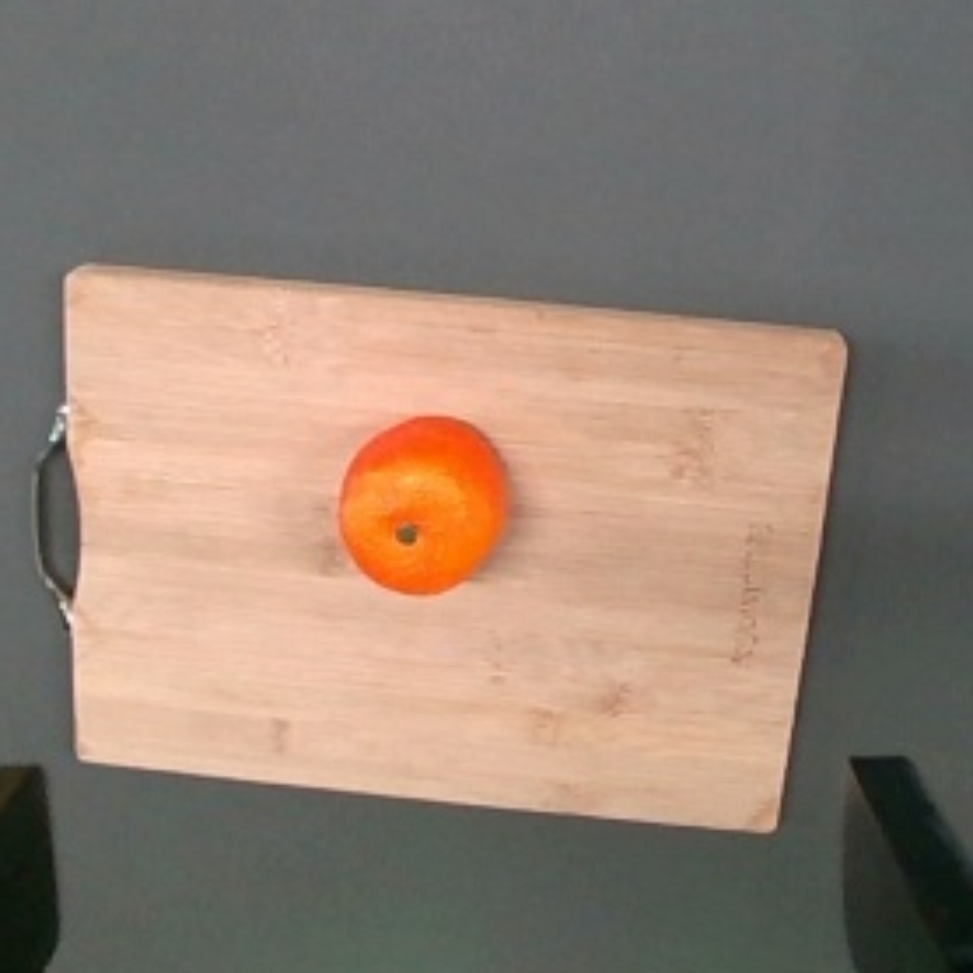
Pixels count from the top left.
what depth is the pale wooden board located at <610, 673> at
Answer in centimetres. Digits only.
60.5
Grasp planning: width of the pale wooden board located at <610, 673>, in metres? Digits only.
0.323
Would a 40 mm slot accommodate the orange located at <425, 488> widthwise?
nope
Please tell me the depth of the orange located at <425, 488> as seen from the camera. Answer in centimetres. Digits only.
52.5
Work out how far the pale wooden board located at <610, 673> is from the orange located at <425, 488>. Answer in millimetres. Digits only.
143
